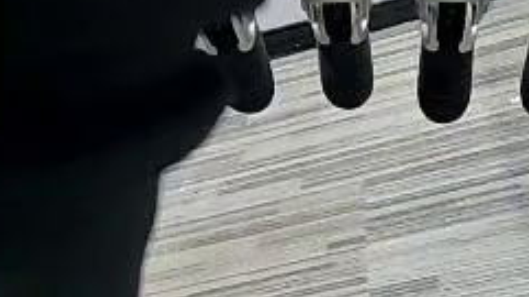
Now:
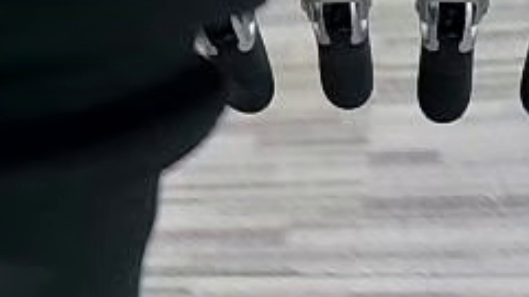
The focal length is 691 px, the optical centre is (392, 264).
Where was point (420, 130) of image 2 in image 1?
[413, 260]
